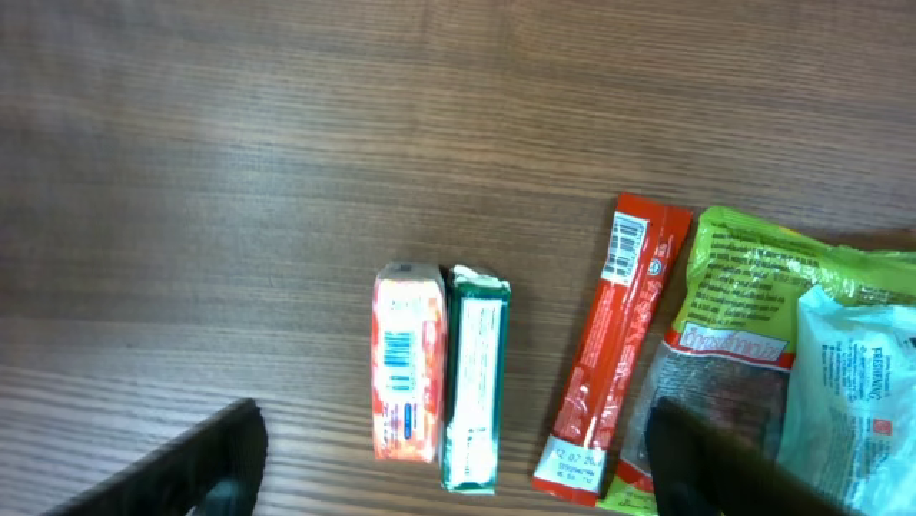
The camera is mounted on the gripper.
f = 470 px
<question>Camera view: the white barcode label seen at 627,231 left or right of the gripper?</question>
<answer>Right</answer>
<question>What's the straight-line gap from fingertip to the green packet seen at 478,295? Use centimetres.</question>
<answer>10.2 centimetres</answer>
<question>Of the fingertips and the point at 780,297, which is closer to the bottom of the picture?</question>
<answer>The fingertips</answer>
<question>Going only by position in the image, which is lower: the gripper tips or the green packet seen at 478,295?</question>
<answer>The gripper tips</answer>
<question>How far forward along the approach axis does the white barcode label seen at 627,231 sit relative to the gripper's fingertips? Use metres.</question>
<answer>0.133 metres</answer>
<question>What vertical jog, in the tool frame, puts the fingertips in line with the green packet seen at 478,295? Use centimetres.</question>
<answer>Down: 2.7 centimetres</answer>
